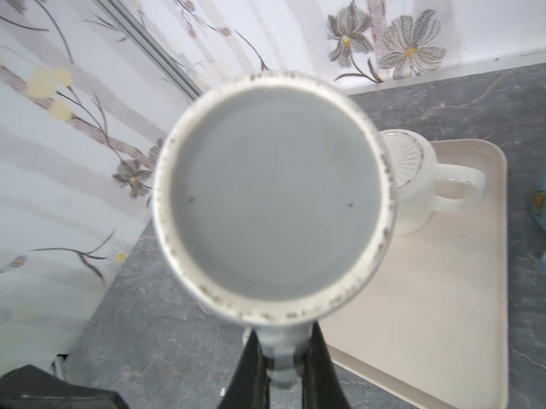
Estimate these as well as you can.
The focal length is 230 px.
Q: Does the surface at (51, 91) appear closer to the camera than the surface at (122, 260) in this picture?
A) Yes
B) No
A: A
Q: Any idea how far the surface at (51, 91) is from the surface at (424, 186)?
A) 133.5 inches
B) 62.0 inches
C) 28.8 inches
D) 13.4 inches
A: C
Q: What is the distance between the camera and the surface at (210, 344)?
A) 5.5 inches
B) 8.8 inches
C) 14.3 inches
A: C
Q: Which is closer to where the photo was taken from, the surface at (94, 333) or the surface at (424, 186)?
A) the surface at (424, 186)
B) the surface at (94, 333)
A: A
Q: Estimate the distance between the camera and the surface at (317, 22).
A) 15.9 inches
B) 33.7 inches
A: A
